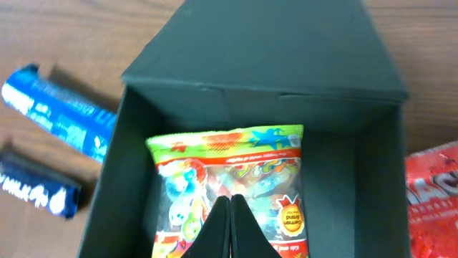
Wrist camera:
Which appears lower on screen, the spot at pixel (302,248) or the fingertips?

the spot at pixel (302,248)

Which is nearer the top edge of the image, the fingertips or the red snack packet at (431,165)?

the red snack packet at (431,165)

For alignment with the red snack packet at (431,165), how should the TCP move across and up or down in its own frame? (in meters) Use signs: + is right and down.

[0.164, 0.032]

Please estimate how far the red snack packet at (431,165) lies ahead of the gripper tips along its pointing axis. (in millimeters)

85

